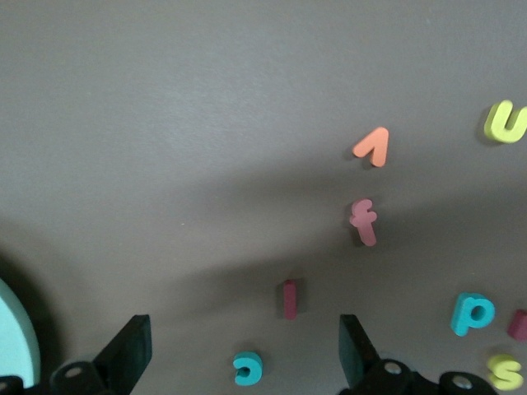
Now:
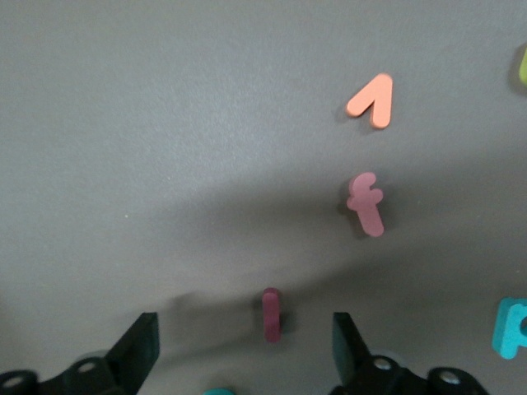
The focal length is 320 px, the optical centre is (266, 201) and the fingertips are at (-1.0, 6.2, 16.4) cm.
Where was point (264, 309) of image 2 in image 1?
[285, 296]
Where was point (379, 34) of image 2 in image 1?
[380, 95]
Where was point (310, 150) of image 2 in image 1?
[324, 178]
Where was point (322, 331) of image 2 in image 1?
[327, 312]
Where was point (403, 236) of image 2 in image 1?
[390, 246]
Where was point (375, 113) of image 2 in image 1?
[374, 155]
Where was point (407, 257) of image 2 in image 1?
[392, 261]
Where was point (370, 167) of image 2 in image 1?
[368, 194]
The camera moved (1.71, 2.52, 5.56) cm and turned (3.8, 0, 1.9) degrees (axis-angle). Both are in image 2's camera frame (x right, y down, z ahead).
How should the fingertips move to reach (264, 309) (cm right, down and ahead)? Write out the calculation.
Match in image 1: (285, 296)
Lens distortion: small
Corrected for the turn = (285, 296) rotated by (-3.8, 0, -1.9) degrees = (289, 319)
Disparity in x = 289 - 264 = 25 px
Pixels from centre = 289 - 266 = 23 px
Depth = (focal length · move right - pixels from centre · move ahead) / disparity = (320 · 1.71 - 23 · 5.56) / 25 = (547.2 - 127.88) / 25 = 419.32 / 25 = 16.8 cm
Right of the camera = (x - centre x) · depth / focal length = (264 - 266) · 16.8 / 320 = -0.1 cm
Down from the camera = (y - centre y) · depth / focal length = (309 - 201) · 16.8 / 320 = 5.7 cm
From the fingertips = (right, down, depth) - fingertips = (-0.1, 5.7, 16.8) - (-1.0, 6.2, 16.4) = (0.9, -0.5, 0.4) cm
Between the fingers? yes
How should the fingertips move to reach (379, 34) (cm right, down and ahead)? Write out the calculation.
Match in image 1: (380, 95)
Lens distortion: small
Corrected for the turn = (380, 95) rotated by (-3.8, 0, -1.9) degrees = (375, 114)
Disparity in y = 114 - 34 = 80 px
Pixels from centre = 114 - 201 = -87 px
Depth = (focal length · move down - pixels from centre · move ahead) / disparity = (320 · 2.52 - (-87) · 5.56) / 80 = (806.4 - (-483.72)) / 80 = 1290.12 / 80 = 16.1 cm
Right of the camera ≈ 5.8 cm
Down from the camera ≈ -8.5 cm
From the fingertips = (right, down, depth) - fingertips = (5.8, -8.5, 16.1) - (-1.0, 6.2, 16.4) = (6.8, -14.7, -0.3) cm
Between the fingers? no
